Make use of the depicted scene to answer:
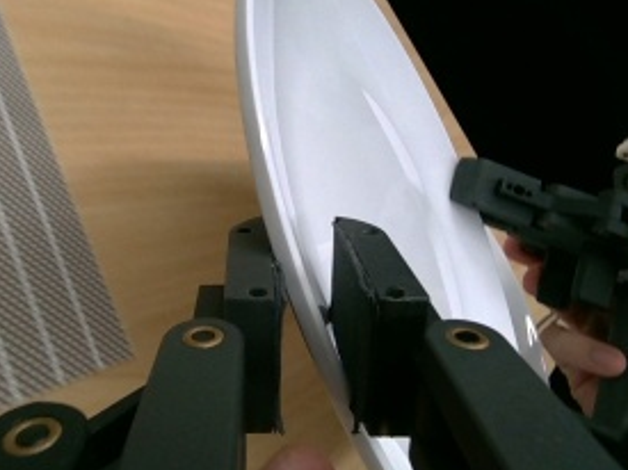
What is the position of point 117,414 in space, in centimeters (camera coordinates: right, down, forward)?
(-2.8, 2.5, 6.7)

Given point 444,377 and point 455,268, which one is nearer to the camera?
point 444,377

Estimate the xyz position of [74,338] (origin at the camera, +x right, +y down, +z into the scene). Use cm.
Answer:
(-7.2, 3.1, 14.3)

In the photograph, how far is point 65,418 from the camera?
57 millimetres

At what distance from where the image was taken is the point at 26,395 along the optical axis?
12.6 centimetres

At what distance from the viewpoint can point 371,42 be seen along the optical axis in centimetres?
23.1

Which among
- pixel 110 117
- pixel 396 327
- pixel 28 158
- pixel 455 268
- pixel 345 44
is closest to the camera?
pixel 396 327

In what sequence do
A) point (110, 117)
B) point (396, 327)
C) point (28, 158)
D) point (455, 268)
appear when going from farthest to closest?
point (455, 268) > point (110, 117) > point (28, 158) > point (396, 327)

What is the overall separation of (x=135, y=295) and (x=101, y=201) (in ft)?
0.120

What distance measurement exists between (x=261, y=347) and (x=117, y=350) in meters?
0.092

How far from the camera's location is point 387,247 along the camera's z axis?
0.094m

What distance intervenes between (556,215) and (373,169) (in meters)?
0.095

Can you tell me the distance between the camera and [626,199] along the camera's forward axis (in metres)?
0.237

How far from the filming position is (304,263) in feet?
0.313

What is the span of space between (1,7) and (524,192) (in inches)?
9.39

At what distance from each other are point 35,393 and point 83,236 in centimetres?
5.4

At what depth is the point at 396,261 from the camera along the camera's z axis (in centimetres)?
8.9

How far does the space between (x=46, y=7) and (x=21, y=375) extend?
0.492ft

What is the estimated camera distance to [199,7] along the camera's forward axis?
27.8 cm

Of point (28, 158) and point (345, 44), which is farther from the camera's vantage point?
point (345, 44)

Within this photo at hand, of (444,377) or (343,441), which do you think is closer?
(444,377)

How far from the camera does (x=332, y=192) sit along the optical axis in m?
0.181

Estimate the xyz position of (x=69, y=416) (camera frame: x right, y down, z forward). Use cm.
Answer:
(-3.0, 2.2, 5.8)
